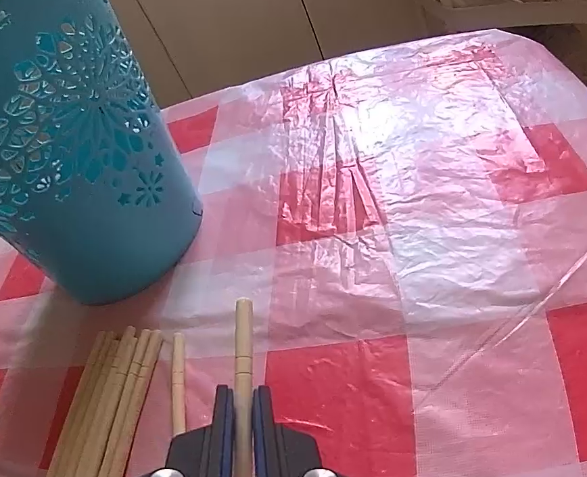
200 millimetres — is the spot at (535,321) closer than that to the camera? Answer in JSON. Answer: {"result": true}
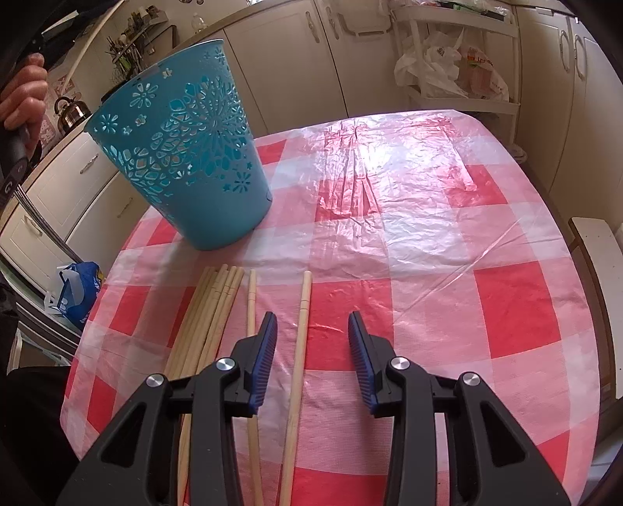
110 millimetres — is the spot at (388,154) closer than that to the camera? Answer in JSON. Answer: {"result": false}
